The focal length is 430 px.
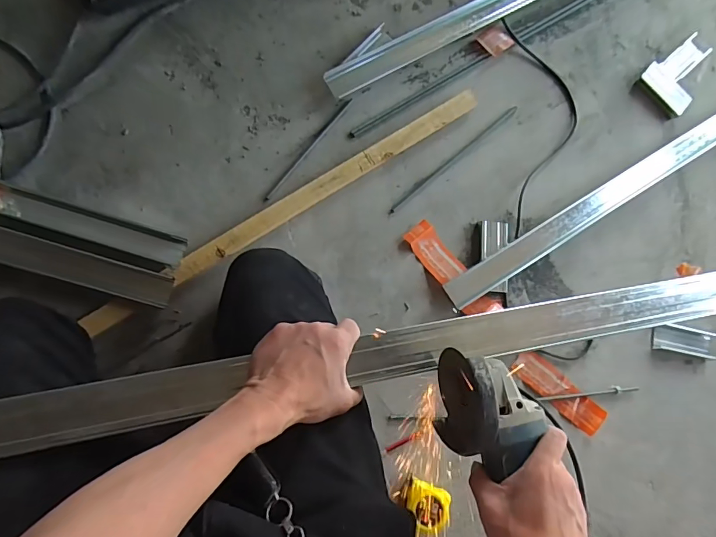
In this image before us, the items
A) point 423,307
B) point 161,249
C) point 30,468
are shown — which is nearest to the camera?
point 30,468

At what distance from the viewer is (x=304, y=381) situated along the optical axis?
0.419 metres

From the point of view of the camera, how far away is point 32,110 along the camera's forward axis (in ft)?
2.132

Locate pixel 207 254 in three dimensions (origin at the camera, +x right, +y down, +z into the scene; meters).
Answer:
(-0.231, -0.022, 0.661)

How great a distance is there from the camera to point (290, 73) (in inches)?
28.68

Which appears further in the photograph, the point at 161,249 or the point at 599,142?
the point at 599,142

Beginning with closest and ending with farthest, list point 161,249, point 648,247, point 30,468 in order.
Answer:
point 30,468
point 161,249
point 648,247

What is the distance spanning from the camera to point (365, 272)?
71.7cm

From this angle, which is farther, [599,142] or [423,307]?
[599,142]

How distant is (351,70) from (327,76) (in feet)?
0.143

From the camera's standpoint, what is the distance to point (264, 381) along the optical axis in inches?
16.50

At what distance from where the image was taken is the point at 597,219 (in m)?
0.788

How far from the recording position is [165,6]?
713 mm

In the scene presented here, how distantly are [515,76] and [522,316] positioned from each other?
0.503 metres

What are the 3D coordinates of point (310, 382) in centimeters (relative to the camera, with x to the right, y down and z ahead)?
(-4.6, 11.1, 42.1)

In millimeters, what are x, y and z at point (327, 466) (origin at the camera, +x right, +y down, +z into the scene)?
(-30, 192, 420)

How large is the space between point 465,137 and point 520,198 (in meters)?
0.145

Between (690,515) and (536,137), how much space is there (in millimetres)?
720

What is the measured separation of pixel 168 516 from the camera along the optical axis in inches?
12.15

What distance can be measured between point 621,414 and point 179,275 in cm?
77.6

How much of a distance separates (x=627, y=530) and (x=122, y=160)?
1.024 m

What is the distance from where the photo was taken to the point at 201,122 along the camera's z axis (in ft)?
2.290
